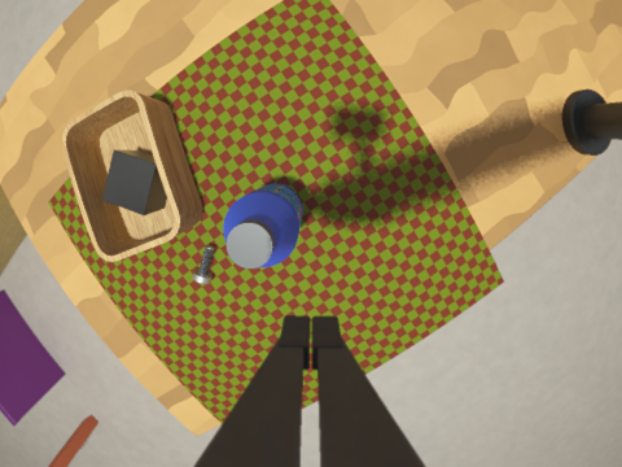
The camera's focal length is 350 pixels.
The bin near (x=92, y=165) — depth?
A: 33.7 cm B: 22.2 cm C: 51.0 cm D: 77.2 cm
A
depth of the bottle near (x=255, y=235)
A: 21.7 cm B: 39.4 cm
A
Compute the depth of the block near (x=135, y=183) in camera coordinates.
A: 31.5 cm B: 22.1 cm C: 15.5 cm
A
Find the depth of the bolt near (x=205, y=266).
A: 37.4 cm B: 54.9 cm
A
